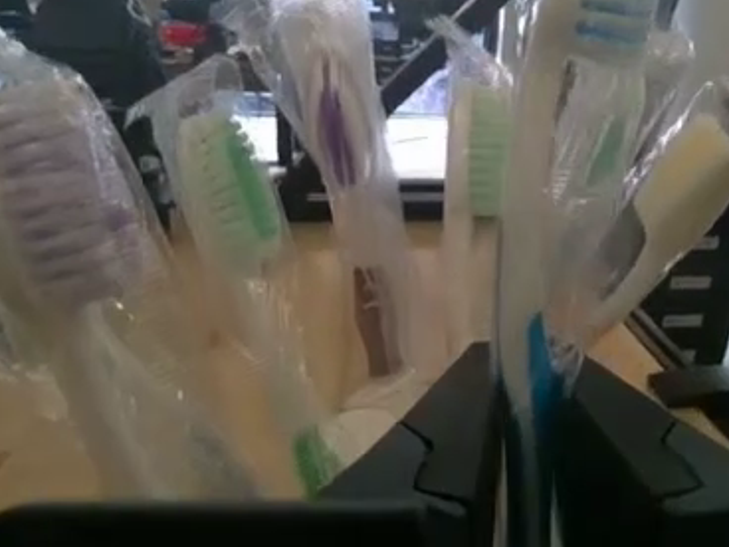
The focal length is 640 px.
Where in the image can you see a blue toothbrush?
(587,2)

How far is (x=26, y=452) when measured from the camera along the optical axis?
11.67 inches

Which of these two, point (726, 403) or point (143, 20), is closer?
point (726, 403)

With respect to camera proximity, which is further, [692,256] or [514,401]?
[692,256]

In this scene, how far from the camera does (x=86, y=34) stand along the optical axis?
501 mm

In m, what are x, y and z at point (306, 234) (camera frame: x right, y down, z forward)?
(-0.046, -0.032, 0.538)

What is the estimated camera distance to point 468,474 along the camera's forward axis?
62 mm

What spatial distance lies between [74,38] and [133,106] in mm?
61

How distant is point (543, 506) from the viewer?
0.295 ft

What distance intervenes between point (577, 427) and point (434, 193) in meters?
0.51

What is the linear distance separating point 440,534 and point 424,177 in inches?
23.09

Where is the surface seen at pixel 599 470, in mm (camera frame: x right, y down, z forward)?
(26, 22, 70)

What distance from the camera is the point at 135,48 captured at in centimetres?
51.0

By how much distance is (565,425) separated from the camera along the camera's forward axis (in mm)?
81

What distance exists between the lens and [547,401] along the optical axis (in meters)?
0.09

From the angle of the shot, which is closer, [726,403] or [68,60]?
[726,403]

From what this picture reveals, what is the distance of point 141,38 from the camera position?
1.688 ft

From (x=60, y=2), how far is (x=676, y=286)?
1.887 feet
